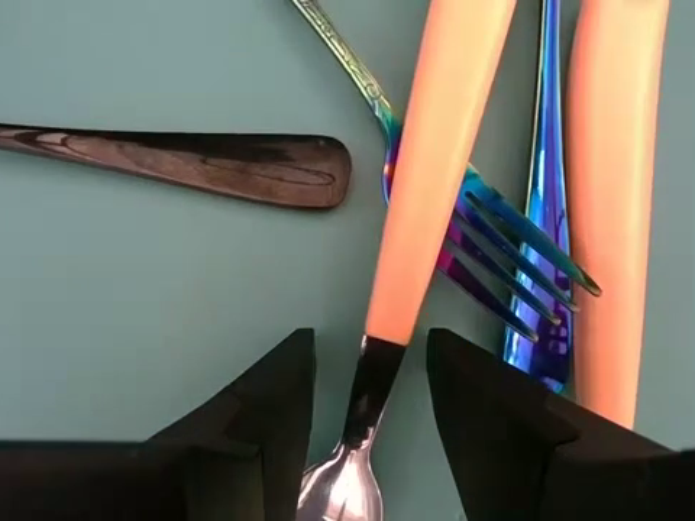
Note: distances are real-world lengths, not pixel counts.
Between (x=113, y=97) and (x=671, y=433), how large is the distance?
0.479 feet

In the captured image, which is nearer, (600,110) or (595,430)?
(595,430)

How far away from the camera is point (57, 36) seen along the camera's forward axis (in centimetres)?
10.3

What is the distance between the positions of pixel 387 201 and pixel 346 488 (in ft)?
0.206

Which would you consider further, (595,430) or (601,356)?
(601,356)

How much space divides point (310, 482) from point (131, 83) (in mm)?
97

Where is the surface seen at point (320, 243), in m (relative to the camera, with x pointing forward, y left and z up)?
(0.104, 0.006, 0.004)

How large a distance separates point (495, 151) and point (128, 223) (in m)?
0.085

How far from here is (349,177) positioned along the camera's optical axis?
0.343 feet

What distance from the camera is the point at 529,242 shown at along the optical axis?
101mm

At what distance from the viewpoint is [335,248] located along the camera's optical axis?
4.10 inches

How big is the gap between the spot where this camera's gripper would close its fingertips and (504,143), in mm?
57

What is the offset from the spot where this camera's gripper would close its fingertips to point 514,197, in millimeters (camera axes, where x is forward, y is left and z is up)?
(0, -34, 35)

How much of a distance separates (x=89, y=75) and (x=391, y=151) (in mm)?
70

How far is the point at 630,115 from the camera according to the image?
0.329 feet

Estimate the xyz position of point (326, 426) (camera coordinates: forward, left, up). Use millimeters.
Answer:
(101, 5, -36)

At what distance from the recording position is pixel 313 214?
105mm

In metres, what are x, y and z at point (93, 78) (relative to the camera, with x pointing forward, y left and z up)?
(0.103, 0.057, 0.041)

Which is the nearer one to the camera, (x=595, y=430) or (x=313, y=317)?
(x=595, y=430)

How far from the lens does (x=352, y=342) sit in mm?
103

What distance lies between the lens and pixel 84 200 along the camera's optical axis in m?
0.100

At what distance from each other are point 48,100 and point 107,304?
0.048 metres

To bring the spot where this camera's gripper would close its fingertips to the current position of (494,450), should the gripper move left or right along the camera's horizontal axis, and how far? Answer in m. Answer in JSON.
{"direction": "right", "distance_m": 0.018}

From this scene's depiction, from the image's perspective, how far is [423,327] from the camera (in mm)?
107

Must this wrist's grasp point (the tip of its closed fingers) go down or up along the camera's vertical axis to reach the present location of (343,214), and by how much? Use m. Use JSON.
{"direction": "up", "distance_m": 0.030}
